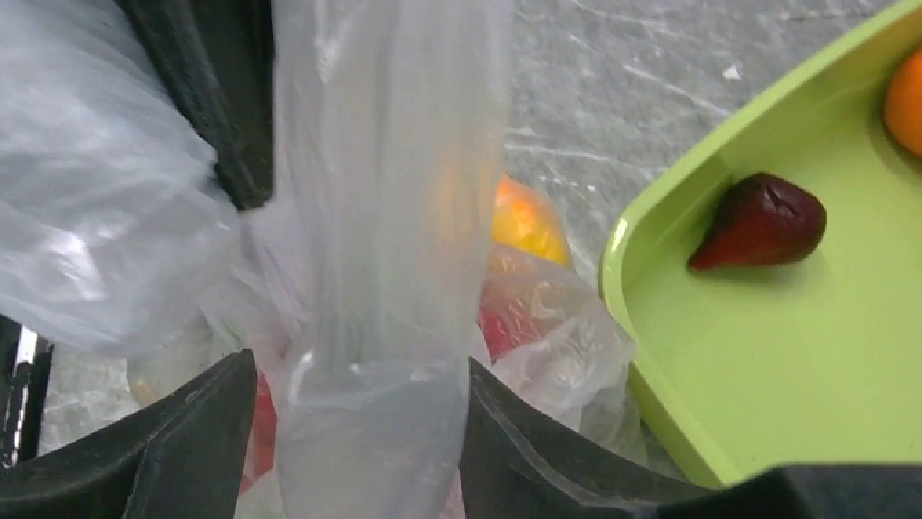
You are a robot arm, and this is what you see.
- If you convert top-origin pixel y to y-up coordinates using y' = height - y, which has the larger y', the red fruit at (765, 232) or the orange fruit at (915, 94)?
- the orange fruit
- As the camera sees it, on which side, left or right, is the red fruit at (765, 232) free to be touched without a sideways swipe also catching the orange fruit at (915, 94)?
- left
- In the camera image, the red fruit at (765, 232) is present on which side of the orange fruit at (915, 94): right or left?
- left
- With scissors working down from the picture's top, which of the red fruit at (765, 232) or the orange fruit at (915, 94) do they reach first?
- the orange fruit
